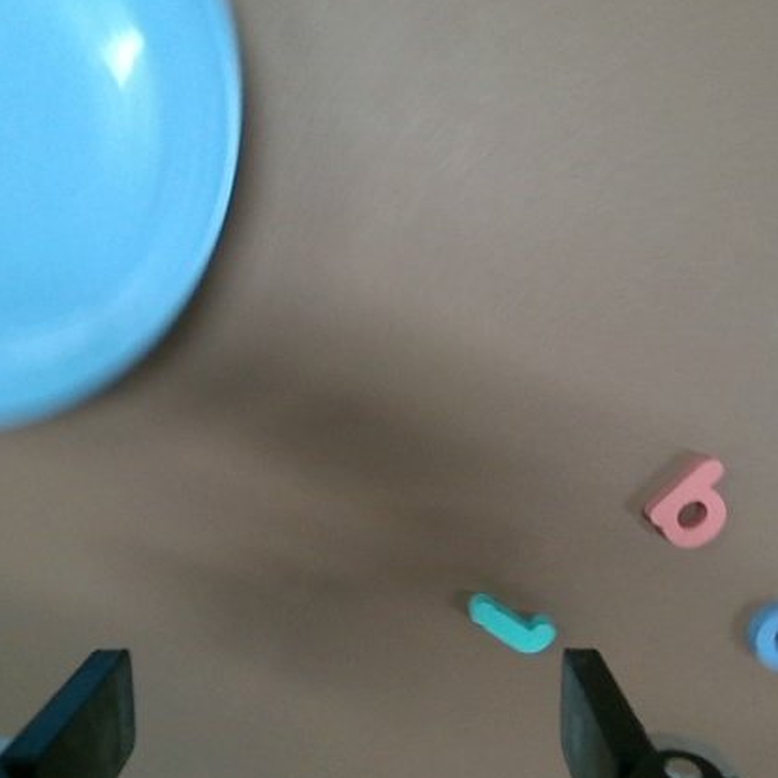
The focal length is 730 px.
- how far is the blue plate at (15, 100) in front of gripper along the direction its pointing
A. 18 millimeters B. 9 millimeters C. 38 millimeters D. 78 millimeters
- D. 78 millimeters
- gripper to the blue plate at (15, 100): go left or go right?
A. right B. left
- B. left
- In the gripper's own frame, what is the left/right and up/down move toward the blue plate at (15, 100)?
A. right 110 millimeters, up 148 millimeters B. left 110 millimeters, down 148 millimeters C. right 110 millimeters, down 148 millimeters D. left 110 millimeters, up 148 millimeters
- D. left 110 millimeters, up 148 millimeters
